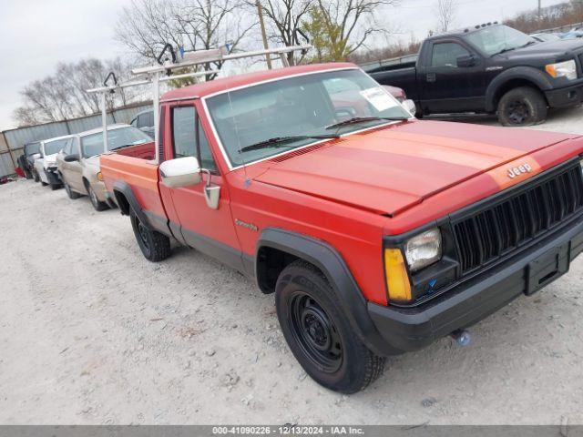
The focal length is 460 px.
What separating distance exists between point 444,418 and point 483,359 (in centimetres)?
61

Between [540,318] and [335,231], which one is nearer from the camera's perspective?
[335,231]

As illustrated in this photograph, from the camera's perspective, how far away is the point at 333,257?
2.46 meters

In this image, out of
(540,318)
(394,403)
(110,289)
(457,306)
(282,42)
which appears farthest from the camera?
(282,42)

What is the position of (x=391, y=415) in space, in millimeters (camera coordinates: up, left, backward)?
(-1143, -578, -2691)

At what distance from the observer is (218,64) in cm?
550

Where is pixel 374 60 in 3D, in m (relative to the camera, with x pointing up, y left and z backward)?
(12.01, -6.33, -35.28)

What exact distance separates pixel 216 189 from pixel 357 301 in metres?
1.52

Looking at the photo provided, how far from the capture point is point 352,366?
8.80 feet

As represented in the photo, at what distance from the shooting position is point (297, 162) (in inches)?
124

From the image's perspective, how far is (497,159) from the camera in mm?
2652

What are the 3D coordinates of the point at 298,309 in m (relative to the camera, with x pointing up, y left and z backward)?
(-0.59, -0.04, -3.04)

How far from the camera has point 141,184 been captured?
16.5ft

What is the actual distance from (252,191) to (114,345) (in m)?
2.04

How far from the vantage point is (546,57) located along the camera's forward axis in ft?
26.2

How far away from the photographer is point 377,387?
294cm

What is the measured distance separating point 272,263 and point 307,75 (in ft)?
5.51

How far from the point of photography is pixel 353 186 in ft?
8.48

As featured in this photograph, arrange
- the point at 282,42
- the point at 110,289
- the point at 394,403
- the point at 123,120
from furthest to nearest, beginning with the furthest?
the point at 282,42, the point at 123,120, the point at 110,289, the point at 394,403

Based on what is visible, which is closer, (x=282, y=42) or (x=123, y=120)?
(x=123, y=120)

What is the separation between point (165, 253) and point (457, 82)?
6841mm

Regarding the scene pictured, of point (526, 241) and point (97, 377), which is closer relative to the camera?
point (526, 241)

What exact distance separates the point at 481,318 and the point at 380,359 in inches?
24.6
